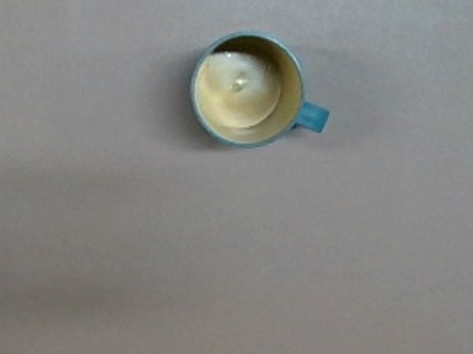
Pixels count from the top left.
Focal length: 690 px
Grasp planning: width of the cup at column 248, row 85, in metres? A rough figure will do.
I'd say 0.09 m.
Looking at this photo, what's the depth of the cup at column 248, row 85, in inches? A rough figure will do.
Somewhere near 23 in.
